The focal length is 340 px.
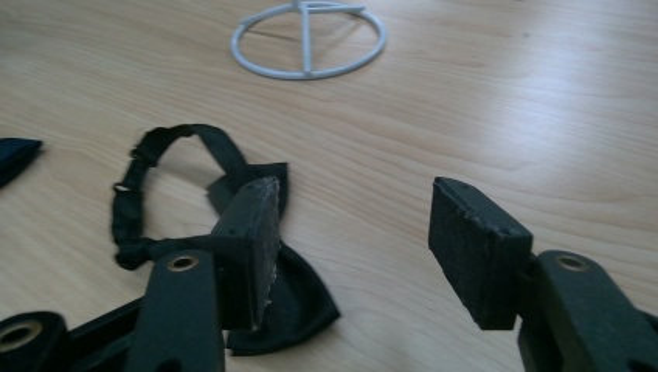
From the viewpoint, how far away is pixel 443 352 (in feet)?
0.441

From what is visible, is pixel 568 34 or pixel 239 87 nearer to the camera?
pixel 239 87

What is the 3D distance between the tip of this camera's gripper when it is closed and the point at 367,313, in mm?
60

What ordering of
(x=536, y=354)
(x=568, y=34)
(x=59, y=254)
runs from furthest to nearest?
1. (x=568, y=34)
2. (x=59, y=254)
3. (x=536, y=354)

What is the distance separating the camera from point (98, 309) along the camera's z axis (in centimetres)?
15.1

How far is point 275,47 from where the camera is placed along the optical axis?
295 millimetres

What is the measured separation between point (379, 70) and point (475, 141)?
99mm

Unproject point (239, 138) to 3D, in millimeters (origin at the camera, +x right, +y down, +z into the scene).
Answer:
(-58, -31, 221)

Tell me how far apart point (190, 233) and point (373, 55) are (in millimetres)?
197

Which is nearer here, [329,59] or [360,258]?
[360,258]

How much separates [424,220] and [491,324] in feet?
0.329

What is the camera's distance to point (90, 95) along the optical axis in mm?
262

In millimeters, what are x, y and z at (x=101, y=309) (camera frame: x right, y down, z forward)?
(-102, 56, 151)

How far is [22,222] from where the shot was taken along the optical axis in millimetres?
185

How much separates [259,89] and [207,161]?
0.260ft

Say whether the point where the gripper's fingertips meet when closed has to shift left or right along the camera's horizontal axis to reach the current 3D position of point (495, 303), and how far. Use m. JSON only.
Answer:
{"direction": "right", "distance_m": 0.028}

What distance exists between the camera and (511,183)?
0.617 ft

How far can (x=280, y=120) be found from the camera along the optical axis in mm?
232

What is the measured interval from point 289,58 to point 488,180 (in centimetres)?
18.6

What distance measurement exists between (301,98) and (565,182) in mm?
174

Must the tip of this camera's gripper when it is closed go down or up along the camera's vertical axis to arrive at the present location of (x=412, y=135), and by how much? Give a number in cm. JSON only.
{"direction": "up", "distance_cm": 3.9}

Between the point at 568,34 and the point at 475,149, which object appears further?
the point at 568,34

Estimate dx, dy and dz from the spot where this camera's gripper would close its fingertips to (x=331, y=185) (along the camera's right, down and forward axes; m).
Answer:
(-0.007, -0.007, 0.080)

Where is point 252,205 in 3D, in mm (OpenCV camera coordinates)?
(-19, 5, 84)

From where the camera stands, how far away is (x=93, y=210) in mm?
188

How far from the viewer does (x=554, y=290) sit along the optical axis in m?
0.061

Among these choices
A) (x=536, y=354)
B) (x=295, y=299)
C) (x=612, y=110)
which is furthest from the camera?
(x=612, y=110)
